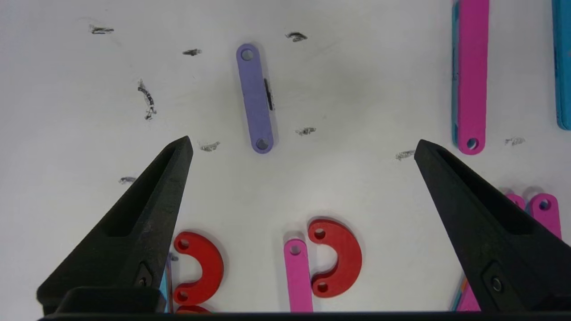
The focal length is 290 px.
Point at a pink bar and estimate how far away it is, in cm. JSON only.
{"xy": [294, 248], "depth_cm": 24.7}
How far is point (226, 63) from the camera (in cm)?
23.5
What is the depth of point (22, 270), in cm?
26.8
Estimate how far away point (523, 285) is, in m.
0.068
